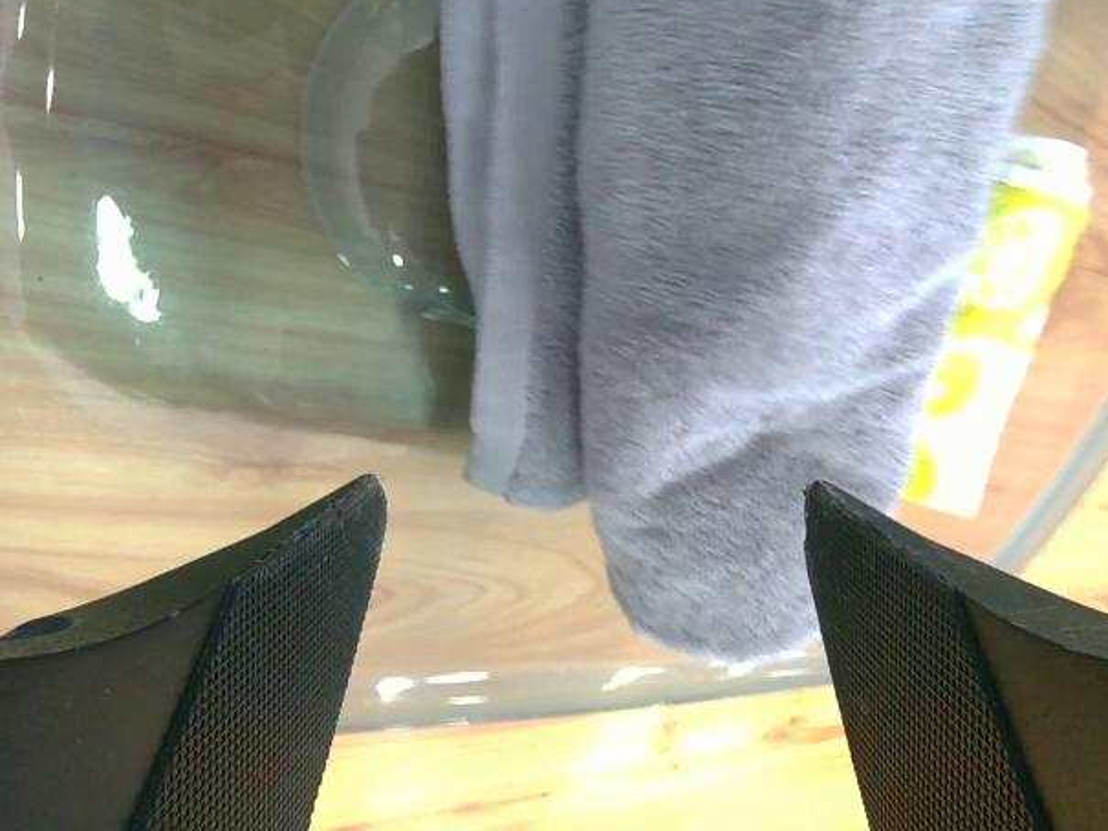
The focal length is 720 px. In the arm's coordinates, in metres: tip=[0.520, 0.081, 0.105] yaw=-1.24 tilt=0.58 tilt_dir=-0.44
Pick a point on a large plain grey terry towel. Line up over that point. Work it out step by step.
Large plain grey terry towel: pixel (795, 121)
Going straight down, the gripper lands at: (514, 393)
Gap right in the image: about 0.043 m
Gap up in the image: about 0.072 m
Image right, in the arm's axes = (cos(yaw), sin(yaw)) = (cos(-1.24), sin(-1.24)) = (0.325, -0.946)
Image up, in the arm's axes = (-sin(yaw), cos(yaw)) = (0.946, 0.325)
Move = gap right * image right + gap up * image up = 0.043 * (0.325, -0.946) + 0.072 * (0.946, 0.325) = (0.082, -0.017) m
Target = tip + move = (0.520, 0.081) + (0.082, -0.017) = (0.602, 0.064) m
Length of the move = sqrt(0.082^2 + (-0.017)^2) = 0.084 m
Lined up already (within 0.02 m)? 0.084 >= 0.02, so no
